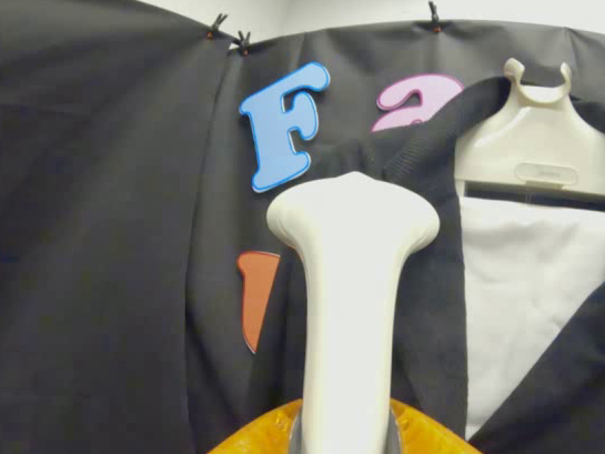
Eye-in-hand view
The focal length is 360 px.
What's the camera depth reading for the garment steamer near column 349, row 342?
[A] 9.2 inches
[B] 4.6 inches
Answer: [B] 4.6 inches
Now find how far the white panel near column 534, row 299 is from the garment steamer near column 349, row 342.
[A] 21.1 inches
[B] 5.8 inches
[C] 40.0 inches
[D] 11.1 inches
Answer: [B] 5.8 inches
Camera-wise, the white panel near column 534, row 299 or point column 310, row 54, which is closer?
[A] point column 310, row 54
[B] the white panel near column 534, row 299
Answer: [B] the white panel near column 534, row 299
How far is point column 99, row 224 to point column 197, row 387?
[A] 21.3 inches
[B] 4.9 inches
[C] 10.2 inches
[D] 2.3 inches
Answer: [A] 21.3 inches
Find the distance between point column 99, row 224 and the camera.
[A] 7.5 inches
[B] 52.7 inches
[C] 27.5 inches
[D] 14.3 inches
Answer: [C] 27.5 inches
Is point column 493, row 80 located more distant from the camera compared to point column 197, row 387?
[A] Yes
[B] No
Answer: [B] No
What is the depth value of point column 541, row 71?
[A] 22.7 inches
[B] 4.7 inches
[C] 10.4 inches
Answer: [A] 22.7 inches
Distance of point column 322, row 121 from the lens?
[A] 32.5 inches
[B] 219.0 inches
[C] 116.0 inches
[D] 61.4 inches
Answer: [A] 32.5 inches
